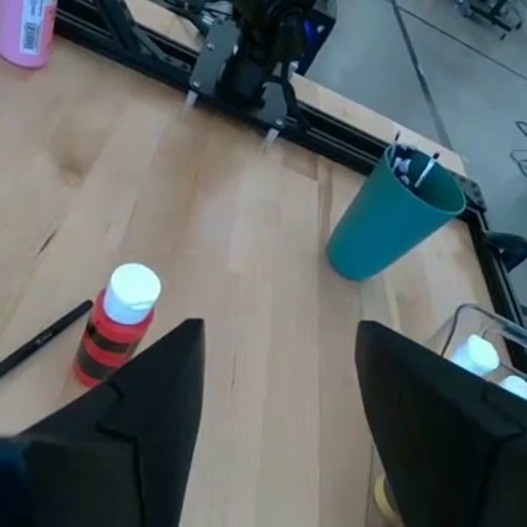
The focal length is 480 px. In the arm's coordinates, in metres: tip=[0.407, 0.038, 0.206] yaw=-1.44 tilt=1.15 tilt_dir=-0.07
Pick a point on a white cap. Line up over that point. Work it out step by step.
White cap: at (134, 286)
Where the gripper would land: below the image
Error right in the image ≈ -0.021 m
Error up in the image ≈ 0.099 m
Image right, in the arm's axes = (cos(yaw), sin(yaw)) = (cos(-1.44), sin(-1.44)) = (0.130, -0.991)
Image up, in the arm's axes = (-sin(yaw), cos(yaw)) = (0.991, 0.130)
Move = error right × image right + error up × image up = -0.021 × (0.130, -0.991) + 0.099 × (0.991, 0.130) = (0.095, 0.034) m
New position = tip + move = (0.407, 0.038) + (0.095, 0.034) = (0.502, 0.072) m
Length of the move = √(0.095² + 0.034²) = 0.101 m
Lined up before moving (within 0.02 m)? 0.101 ≥ 0.02, so no
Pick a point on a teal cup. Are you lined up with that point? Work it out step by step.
Teal cup: at (395, 213)
Where the gripper would land: below the image
Error right in the image ≈ 0.184 m
Error up in the image ≈ 0.246 m
Image right, in the arm's axes = (cos(yaw), sin(yaw)) = (cos(-1.44), sin(-1.44)) = (0.130, -0.991)
Image up, in the arm's axes = (-sin(yaw), cos(yaw)) = (0.991, 0.130)
Move = error right × image right + error up × image up = 0.184 × (0.130, -0.991) + 0.246 × (0.991, 0.130) = (0.268, -0.150) m
New position = tip + move = (0.407, 0.038) + (0.268, -0.150) = (0.675, -0.112) m
Length of the move = √(0.268² + (-0.150)²) = 0.307 m
Lined up (within 0.02 m)? 0.307 ≥ 0.02, so no
